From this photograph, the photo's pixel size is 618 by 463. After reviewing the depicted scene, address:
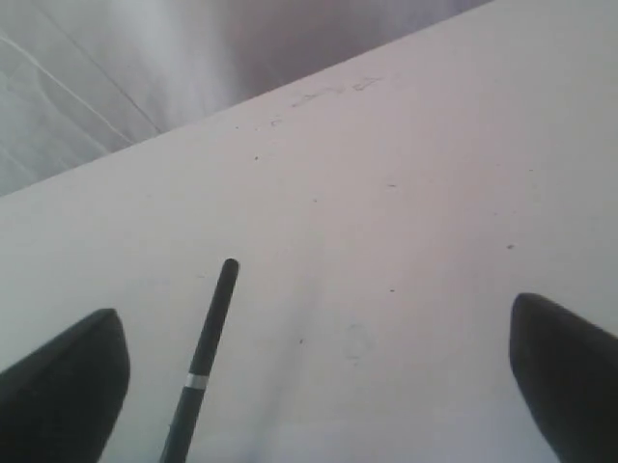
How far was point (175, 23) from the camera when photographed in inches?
17.23

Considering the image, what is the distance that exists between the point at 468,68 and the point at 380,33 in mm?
150

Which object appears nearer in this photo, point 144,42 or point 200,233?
point 200,233

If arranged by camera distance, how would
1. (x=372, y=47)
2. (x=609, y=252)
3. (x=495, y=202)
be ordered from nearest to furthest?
(x=609, y=252) < (x=495, y=202) < (x=372, y=47)

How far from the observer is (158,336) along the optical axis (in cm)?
28.5

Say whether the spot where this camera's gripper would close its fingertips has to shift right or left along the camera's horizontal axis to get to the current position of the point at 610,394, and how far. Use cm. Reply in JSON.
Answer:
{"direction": "right", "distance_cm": 5.1}

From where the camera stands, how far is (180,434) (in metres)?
0.191

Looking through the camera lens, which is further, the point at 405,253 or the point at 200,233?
the point at 200,233

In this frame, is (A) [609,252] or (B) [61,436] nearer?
(B) [61,436]

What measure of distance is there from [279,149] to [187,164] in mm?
83

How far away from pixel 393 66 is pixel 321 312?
0.182m

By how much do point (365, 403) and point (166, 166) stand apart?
0.254 m

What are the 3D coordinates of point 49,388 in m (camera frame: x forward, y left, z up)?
(0.089, 0.048, -0.033)

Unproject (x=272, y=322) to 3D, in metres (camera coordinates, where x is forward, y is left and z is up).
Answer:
(0.255, 0.019, -0.060)

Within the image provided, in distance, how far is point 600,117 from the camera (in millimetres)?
241

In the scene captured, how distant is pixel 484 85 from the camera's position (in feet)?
0.938

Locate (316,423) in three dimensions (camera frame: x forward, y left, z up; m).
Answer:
(0.214, -0.004, -0.096)

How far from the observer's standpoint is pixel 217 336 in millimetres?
211

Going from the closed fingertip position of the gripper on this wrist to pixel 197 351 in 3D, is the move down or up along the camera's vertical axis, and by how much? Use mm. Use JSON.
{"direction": "down", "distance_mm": 27}

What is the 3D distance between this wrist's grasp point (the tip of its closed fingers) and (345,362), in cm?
11.3

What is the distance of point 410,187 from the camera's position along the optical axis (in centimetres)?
26.7

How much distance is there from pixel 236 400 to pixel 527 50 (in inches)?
10.15

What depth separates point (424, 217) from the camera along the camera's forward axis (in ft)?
0.826

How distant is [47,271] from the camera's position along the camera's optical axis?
0.374 m

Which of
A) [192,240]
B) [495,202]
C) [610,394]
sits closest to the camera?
[610,394]

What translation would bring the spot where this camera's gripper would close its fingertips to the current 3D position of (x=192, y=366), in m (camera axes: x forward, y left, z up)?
(0.084, 0.051, -0.033)

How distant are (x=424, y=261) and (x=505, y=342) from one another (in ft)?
0.176
